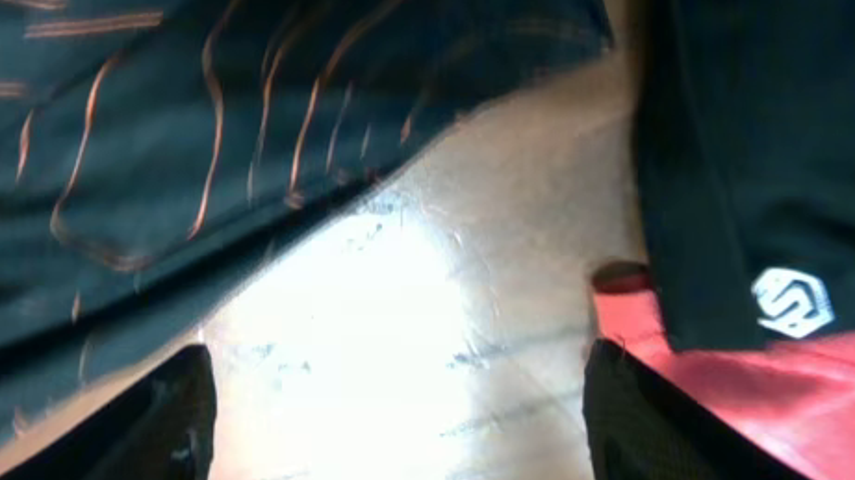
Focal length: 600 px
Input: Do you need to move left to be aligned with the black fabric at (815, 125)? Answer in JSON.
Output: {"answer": false}
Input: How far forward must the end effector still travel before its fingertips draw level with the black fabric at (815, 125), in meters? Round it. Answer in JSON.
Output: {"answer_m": 0.05}
